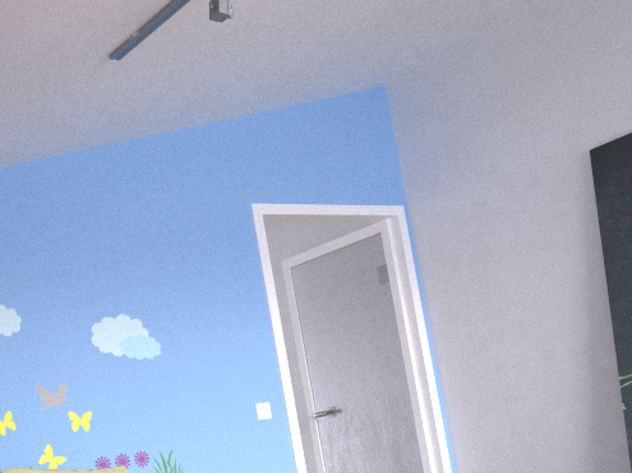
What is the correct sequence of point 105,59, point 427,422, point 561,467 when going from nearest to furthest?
point 105,59 < point 561,467 < point 427,422

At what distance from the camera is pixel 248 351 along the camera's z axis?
548 centimetres

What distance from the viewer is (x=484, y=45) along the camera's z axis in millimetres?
5956

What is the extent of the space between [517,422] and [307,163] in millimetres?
1738

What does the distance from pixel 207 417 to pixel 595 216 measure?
81.0 inches

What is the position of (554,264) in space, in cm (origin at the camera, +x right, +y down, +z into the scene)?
(117, 14, 557)

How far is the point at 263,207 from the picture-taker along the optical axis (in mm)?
5765

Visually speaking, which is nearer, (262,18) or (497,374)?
(262,18)

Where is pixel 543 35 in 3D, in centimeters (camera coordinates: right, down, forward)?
(110, -96, 565)

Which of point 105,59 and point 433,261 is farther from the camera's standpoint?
point 433,261

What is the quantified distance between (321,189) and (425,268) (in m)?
0.75

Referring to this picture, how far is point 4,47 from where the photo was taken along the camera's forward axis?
345 cm

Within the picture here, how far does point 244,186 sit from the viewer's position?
5.74 m

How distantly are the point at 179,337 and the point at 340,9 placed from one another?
1703 millimetres

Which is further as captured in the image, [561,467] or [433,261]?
[433,261]

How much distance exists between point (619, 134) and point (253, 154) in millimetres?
1790

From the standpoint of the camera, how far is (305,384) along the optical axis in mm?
6836

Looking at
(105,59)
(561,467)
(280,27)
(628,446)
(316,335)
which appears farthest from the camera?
(316,335)

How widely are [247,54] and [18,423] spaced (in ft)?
5.85

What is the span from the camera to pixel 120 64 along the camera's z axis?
13.4 feet

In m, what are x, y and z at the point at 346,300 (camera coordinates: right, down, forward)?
(0.18, 0.37, 6.60)

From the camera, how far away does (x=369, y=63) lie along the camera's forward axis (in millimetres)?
5726

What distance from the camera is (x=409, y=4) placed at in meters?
4.82
